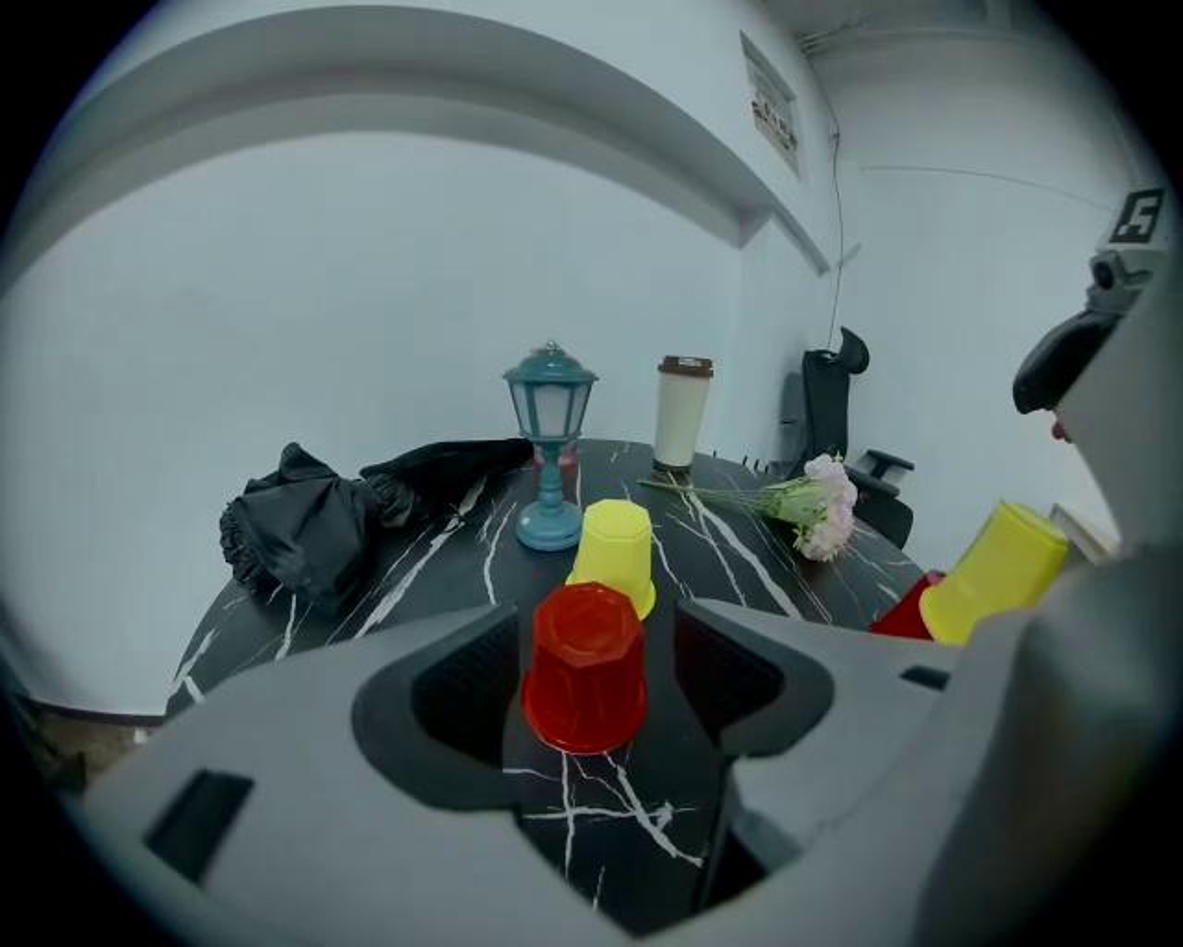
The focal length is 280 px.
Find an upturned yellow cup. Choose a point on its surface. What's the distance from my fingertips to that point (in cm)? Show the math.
Where the fingertips would meet: pixel (615, 596), depth ~ 11.0 cm
Upturned yellow cup: pixel (614, 552), depth ~ 17.5 cm
Ahead = object depth - fingertip depth = 17.5 - 11.0 = 6.5 cm
Right of the fingertips ~ 0.4 cm
Down from the fingertips ~ 0.1 cm
Distance = sqrt(ahead**2 + right**2 + down**2) = sqrt(6.5**2 + 0.4**2 + 0.1**2) = 6.5 cm
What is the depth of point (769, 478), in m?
0.465
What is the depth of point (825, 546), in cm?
21.7
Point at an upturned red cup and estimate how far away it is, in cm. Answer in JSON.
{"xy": [585, 664], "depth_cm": 10.3}
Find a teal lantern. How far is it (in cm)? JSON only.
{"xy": [551, 444], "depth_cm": 24.4}
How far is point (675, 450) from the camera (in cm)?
45.0
